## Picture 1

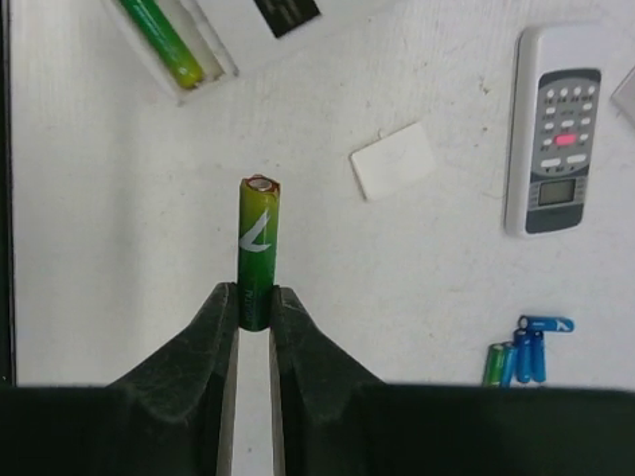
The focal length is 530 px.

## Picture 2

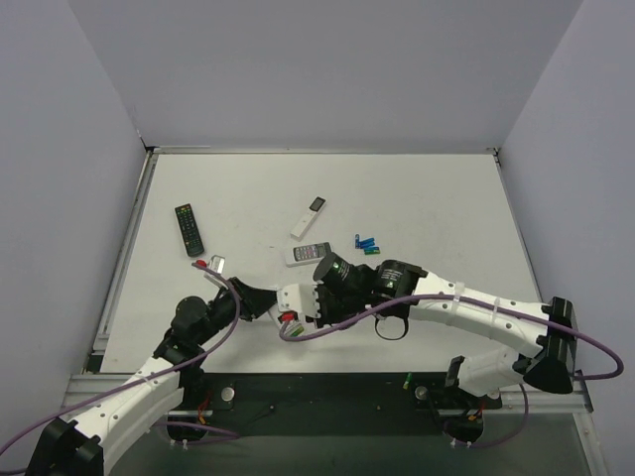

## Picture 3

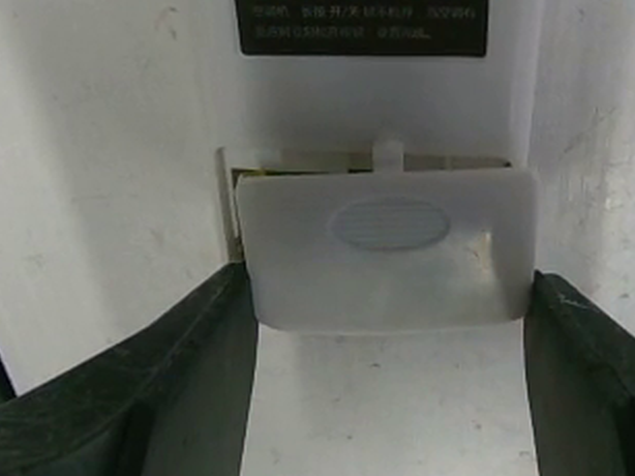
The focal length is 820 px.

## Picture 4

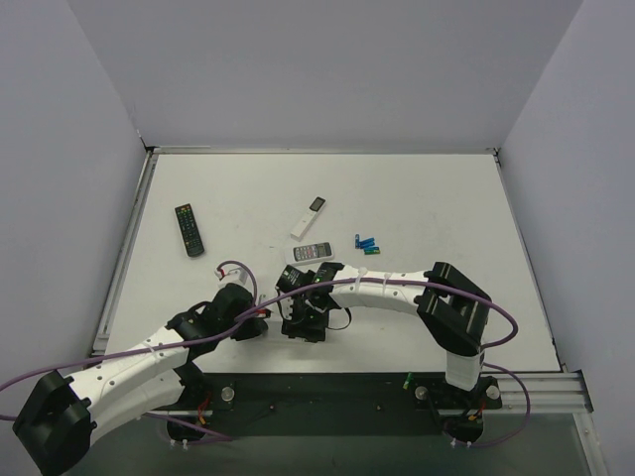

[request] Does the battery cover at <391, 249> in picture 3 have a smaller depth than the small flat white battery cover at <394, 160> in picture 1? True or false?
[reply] true
